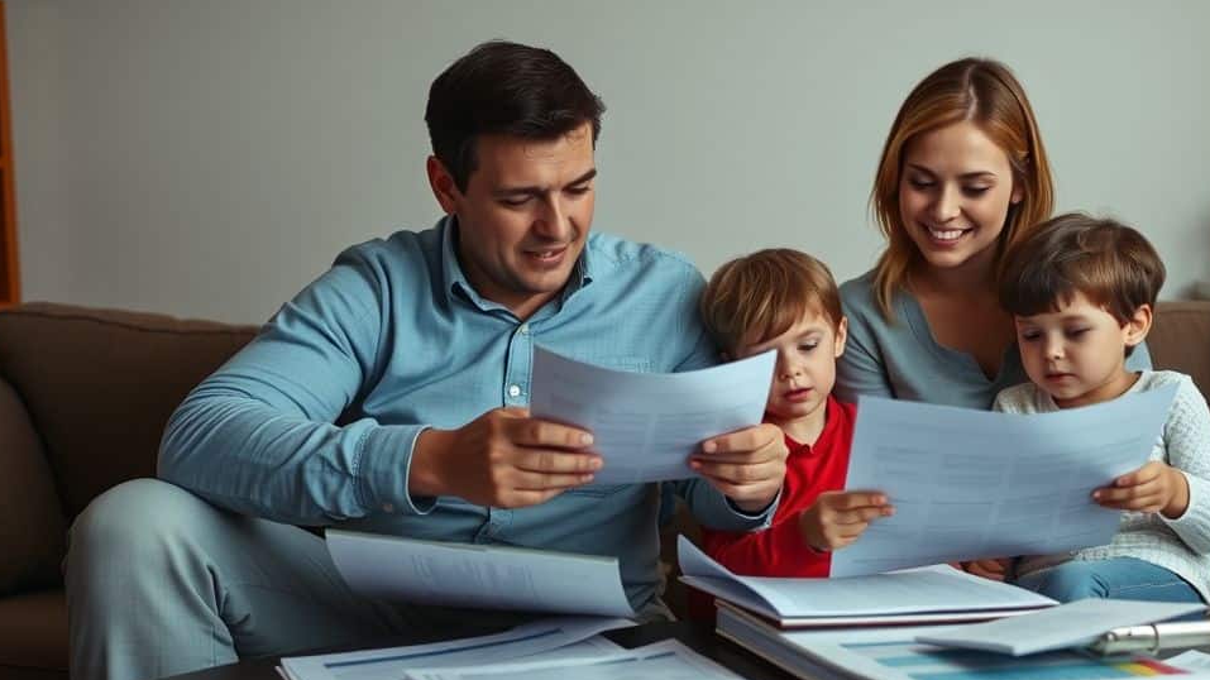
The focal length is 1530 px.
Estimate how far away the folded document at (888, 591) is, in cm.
138.8
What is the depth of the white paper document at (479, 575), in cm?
141.0
